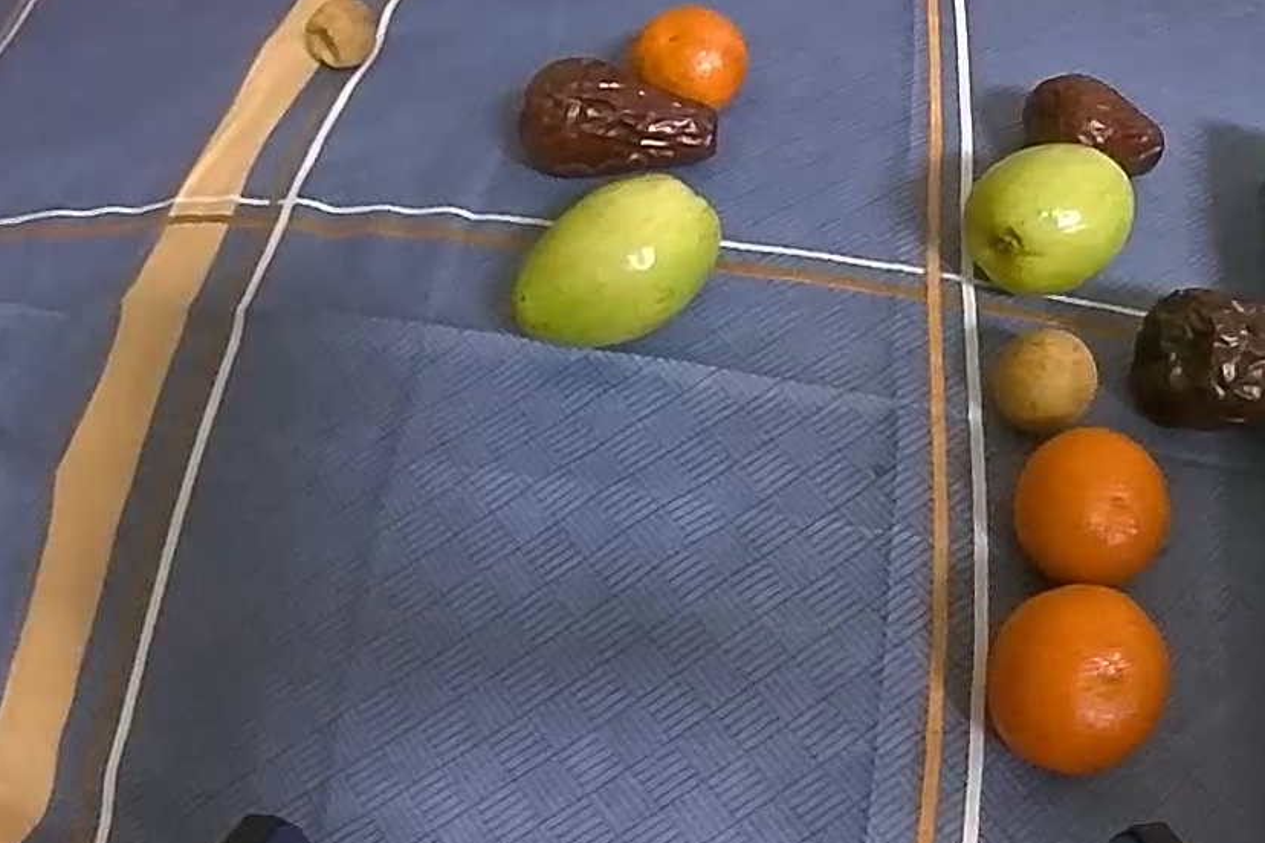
After an up-down flip of the picture, where would the green fruit @ (625, 255) sit relative to the small yellow fruit @ (1042, 387): right or left? Left
Someone told to hand over the left one of the small yellow fruit @ (1042, 387) and the green fruit @ (625, 255), as seen in this photo, gives the small yellow fruit @ (1042, 387). Was that wrong? Yes
